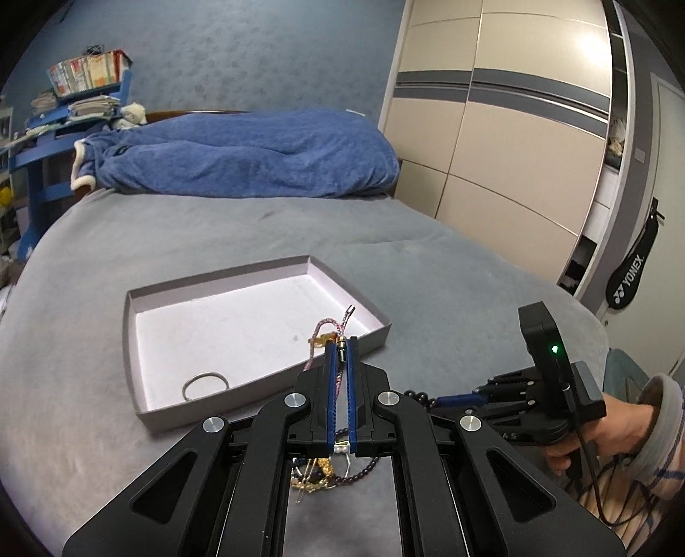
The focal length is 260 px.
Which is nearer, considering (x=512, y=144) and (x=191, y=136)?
(x=191, y=136)

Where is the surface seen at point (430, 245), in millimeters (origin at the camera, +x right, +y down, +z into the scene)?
(249, -108, 719)

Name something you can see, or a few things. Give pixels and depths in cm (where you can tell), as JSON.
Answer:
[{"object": "blue blanket", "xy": [240, 154], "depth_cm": 86.6}, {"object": "pink braided bracelet", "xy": [326, 327]}, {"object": "thin ring", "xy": [204, 384]}, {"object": "grey tray", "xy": [146, 411]}]

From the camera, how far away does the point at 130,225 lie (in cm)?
49.2

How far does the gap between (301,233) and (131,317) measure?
433 millimetres

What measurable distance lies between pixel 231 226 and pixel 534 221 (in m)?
1.312

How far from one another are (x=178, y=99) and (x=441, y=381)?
1890 mm

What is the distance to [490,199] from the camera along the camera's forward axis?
1.243m

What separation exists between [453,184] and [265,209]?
4.046 feet

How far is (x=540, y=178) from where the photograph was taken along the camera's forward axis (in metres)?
0.958

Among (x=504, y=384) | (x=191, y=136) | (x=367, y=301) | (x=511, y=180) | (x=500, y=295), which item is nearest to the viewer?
(x=504, y=384)

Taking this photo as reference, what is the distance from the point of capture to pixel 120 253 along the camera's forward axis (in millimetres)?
382

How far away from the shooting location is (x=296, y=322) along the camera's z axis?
1.102 ft

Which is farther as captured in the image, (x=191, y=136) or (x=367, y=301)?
(x=191, y=136)

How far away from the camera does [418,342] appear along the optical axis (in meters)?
0.347

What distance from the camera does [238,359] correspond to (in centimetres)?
26.3

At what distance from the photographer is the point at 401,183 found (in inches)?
73.11

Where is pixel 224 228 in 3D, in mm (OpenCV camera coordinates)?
(-278, -129, 567)
